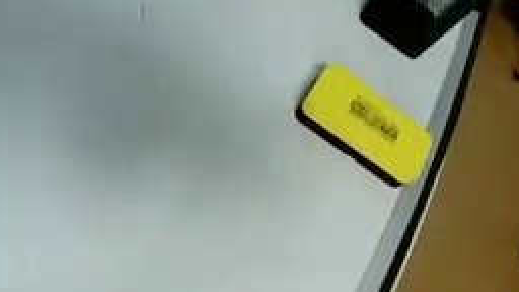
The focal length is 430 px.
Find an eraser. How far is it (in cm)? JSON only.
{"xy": [367, 124], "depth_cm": 32.7}
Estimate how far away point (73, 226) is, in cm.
25.9
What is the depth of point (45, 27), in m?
0.30
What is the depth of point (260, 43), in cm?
35.2
